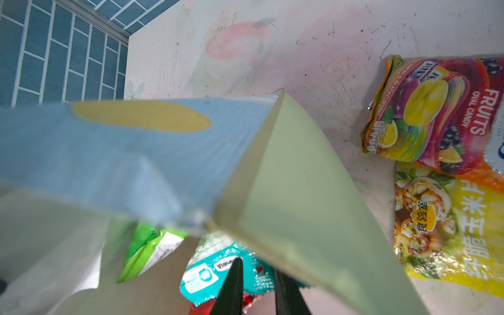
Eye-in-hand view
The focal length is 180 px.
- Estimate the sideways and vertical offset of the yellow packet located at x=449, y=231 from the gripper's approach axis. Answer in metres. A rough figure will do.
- Right 0.20 metres, down 0.05 metres.
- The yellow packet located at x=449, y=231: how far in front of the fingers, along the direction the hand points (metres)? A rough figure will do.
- 0.07 metres.
